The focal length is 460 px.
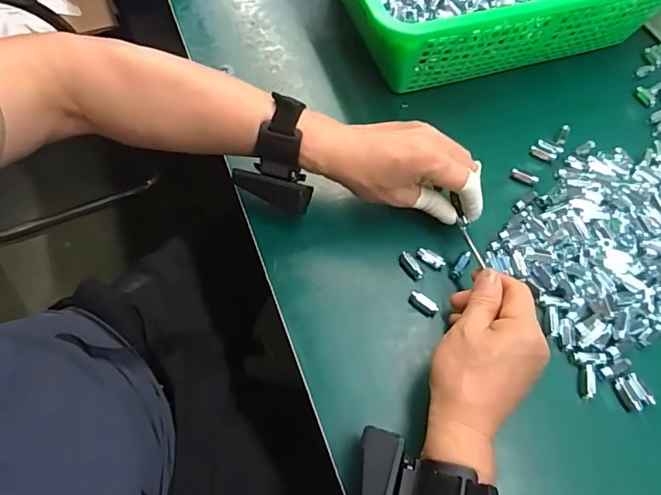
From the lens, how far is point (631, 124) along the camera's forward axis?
0.508m

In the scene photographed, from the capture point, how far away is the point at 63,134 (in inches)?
14.86

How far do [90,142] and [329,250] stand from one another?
1.128 meters

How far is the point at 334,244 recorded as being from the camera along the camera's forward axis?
441 mm

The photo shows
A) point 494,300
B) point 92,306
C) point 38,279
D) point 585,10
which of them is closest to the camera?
point 494,300

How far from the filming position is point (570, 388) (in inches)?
14.81

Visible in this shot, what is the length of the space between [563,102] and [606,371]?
30.9cm

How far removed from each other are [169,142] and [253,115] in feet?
0.252

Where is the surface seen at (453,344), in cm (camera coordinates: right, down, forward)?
(8.9, 7.1, 32.9)

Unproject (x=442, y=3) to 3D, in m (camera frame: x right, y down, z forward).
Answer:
(0.114, -0.249, 0.469)

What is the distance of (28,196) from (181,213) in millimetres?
413

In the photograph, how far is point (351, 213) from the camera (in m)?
0.455

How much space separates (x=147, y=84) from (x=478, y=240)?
313mm

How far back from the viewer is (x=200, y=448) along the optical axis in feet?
1.585

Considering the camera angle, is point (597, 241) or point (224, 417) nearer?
point (597, 241)

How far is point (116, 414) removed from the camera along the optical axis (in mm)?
424

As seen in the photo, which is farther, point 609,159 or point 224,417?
point 224,417

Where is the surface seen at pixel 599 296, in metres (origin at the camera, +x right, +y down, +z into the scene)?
(0.238, 0.043, 0.395)

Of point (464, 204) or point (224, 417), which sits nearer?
point (464, 204)

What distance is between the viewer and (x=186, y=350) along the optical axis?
523mm

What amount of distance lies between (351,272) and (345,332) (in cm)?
6.0

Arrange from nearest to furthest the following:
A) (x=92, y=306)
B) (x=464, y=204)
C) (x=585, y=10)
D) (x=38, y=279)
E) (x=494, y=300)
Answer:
(x=494, y=300), (x=464, y=204), (x=585, y=10), (x=92, y=306), (x=38, y=279)

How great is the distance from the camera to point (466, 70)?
0.507 metres
